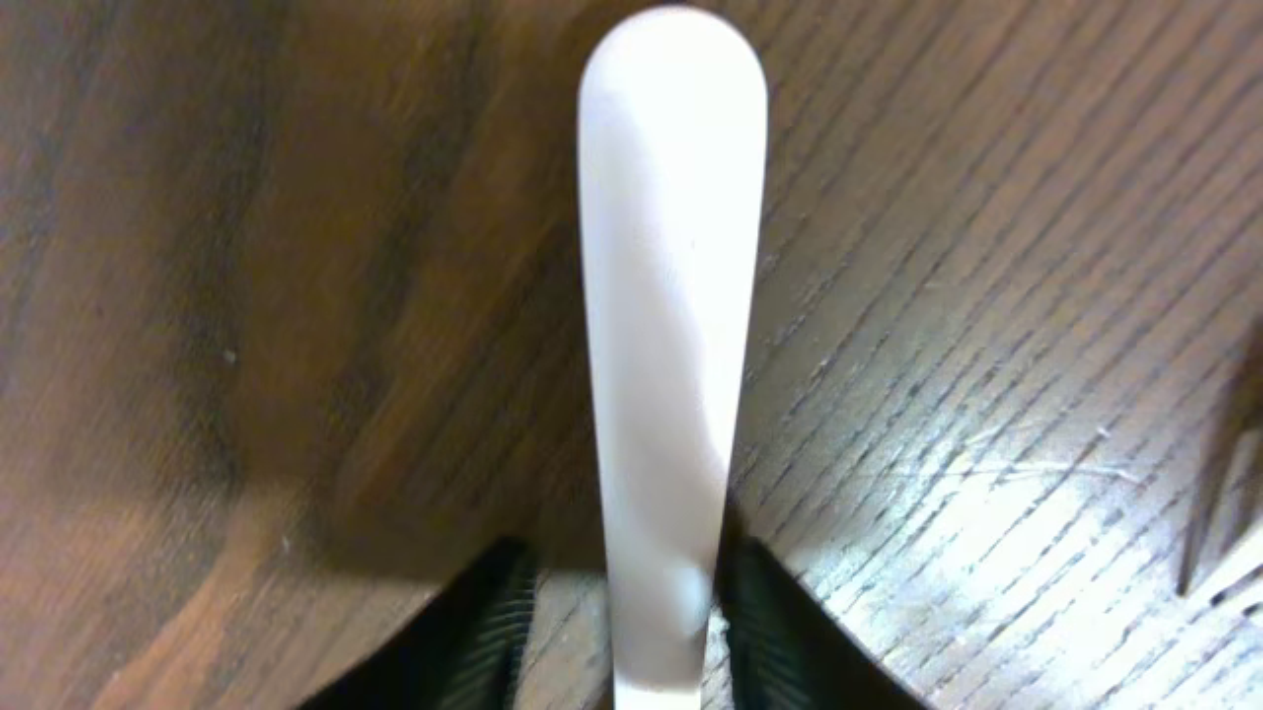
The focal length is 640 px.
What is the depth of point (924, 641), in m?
0.10
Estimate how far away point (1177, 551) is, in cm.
9.1
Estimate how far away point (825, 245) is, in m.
0.08
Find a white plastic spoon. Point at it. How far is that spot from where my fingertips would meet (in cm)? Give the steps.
Where the fingertips would meet: at (624, 587), depth: about 9.5 cm
White plastic spoon: at (673, 91), depth: about 7.4 cm
Forward = object depth - fingertip depth = 7.4 - 9.5 = -2.1 cm
Right of the fingertips: about 0.6 cm
Down from the fingertips: about -6.5 cm
Straight-line distance = sqrt(forward^2 + right^2 + down^2) = sqrt((-2.1)^2 + 0.6^2 + (-6.5)^2) = 6.9 cm
